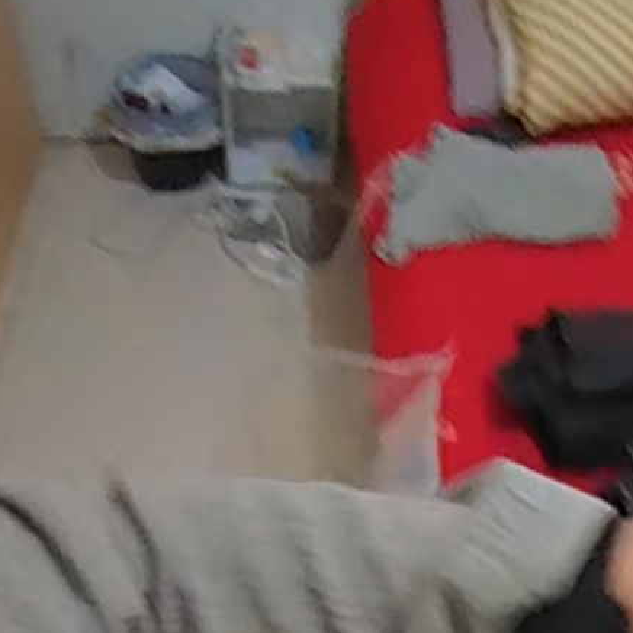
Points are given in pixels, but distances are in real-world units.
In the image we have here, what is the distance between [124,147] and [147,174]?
0.12 m

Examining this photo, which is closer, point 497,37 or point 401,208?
point 401,208

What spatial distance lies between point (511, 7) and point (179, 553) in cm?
188.8

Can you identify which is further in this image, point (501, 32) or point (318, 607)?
point (501, 32)

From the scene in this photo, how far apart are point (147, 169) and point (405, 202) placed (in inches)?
28.69

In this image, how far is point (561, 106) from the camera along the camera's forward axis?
1.89 meters

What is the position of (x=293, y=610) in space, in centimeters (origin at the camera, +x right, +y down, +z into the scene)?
(-0.8, 10.1, 34.1)

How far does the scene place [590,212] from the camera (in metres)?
1.68

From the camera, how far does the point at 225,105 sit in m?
2.29

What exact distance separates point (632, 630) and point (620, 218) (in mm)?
1470

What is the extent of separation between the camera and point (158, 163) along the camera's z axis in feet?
7.09

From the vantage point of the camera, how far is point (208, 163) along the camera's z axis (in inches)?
86.73

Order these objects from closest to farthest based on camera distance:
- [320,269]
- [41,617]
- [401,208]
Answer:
[41,617], [401,208], [320,269]

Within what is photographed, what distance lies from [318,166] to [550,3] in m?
0.84

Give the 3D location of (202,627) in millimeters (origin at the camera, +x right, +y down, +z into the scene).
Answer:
(-39, 107, 343)

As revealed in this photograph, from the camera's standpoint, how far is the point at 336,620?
1.107ft

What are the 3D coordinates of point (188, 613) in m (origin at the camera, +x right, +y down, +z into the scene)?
(-0.045, 0.103, 0.344)

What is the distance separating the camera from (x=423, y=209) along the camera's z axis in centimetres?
166.7

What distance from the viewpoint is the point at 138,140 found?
2.05 m

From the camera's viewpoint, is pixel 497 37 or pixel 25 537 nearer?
pixel 25 537

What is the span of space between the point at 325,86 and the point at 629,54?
750 mm

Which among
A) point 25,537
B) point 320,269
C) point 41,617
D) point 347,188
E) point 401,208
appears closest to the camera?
point 41,617

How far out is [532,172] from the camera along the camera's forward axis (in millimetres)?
1651
